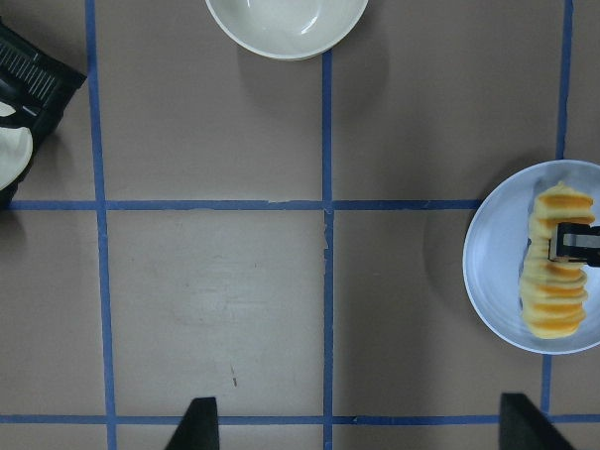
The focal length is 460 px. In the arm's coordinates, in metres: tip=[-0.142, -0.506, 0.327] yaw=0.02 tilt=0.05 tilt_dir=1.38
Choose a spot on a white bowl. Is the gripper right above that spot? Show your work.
White bowl: at (274, 29)
Spot straight below the gripper: (331, 273)
Offset right in the picture ≈ -0.051 m
Offset up in the picture ≈ 0.247 m
Picture right, in the arm's axes = (cos(yaw), sin(yaw)) = (cos(0.02), sin(0.02)) = (1.000, 0.020)
Picture up, in the arm's axes = (-sin(yaw), cos(yaw)) = (-0.020, 1.000)
Move = offset right × picture right + offset up × picture up = -0.051 × (1.000, 0.020) + 0.247 × (-0.020, 1.000) = (-0.056, 0.246) m
New position = tip + move = (-0.142, -0.506) + (-0.056, 0.246) = (-0.198, -0.260) m
Distance to move = √((-0.056)² + 0.246²) = 0.252 m
Lined up (within 0.02 m)? 0.252 ≥ 0.02, so no
